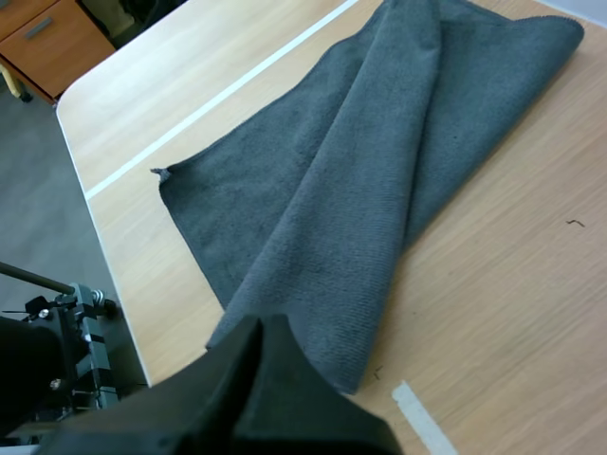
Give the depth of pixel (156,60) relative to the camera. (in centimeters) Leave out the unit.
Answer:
46.0
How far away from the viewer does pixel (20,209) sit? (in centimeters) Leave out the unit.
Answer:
146.0
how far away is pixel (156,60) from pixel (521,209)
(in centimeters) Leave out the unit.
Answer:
44.4
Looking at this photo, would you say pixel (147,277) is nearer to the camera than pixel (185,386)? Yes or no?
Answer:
No.
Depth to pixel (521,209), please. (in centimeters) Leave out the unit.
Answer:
24.4
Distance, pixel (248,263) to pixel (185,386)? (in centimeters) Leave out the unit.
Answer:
21.6
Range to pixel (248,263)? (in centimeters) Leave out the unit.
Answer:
28.3
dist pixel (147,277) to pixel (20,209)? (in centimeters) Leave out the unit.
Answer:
153.7
